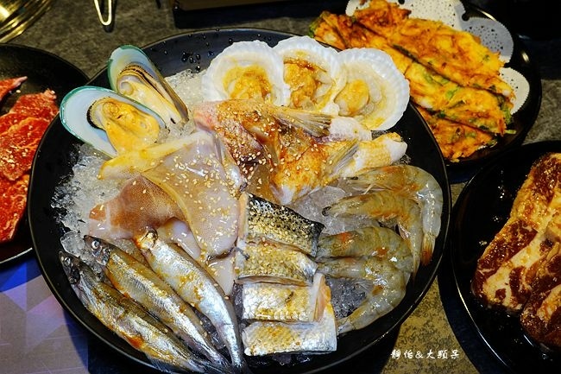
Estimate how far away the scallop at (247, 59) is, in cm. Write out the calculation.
Edges: (201, 90), (289, 90)
Real span ≈ 8.4 cm
Apparent span = 289 − 201 = 88 px
Focal length ≈ 670 px
Depth = focal length × real span / apparent span = 670 × 8.4 / 88 = 64.0 cm
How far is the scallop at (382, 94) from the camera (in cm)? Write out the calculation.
Edges: (362, 47), (387, 130)
Real span ≈ 8.2 cm
Apparent span = √((387 − 362)² + (130 − 47)²) = 87 px
Depth = focal length × real span / apparent span = 670 × 8.2 / 87 = 63.1 cm
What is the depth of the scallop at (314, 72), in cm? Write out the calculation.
Edges: (309, 37), (309, 109)
Real span ≈ 7.0 cm
Apparent span = 109 − 37 = 72 px
Depth = focal length × real span / apparent span = 670 × 7.0 / 72 = 65.1 cm
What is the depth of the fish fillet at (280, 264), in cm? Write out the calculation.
Edges: (235, 259), (316, 263)
Real span ≈ 6.5 cm
Apparent span = √((316 − 235)² + (263 − 259)²) = 81 px
Depth = focal length × real span / apparent span = 670 × 6.5 / 81 = 53.8 cm
